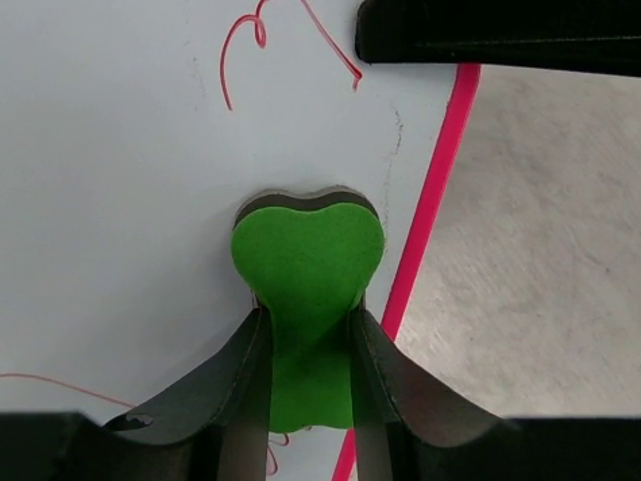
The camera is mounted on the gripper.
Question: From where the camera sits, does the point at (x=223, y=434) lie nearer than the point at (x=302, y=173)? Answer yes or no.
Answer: yes

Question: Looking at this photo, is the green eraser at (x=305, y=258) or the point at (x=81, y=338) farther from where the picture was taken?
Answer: point at (x=81, y=338)

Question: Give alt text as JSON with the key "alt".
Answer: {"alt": "Black gripper fingers holding a green eraser on a white board with red scribbles and a pinkish-red border"}

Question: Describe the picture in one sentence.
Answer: A black gripper holds a green, bone-shaped eraser against a whiteboard with red marker lines and a pinkish-red edge, with a mottled grey surface to the right.

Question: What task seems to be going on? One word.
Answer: Erasing

